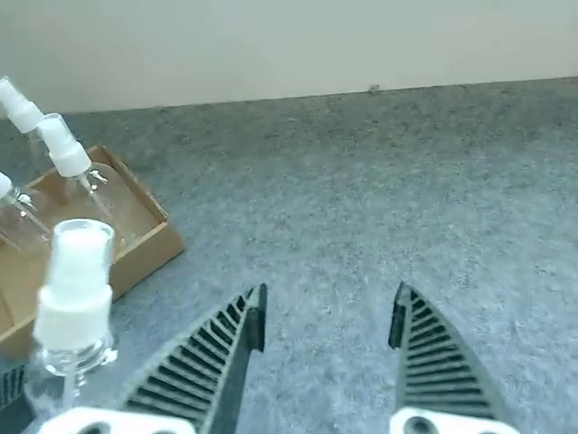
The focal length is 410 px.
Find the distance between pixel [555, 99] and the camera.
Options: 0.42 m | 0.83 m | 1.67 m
0.42 m
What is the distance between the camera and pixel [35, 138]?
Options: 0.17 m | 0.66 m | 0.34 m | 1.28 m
0.34 m
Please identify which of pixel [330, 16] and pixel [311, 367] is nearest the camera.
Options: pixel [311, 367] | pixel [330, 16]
pixel [311, 367]
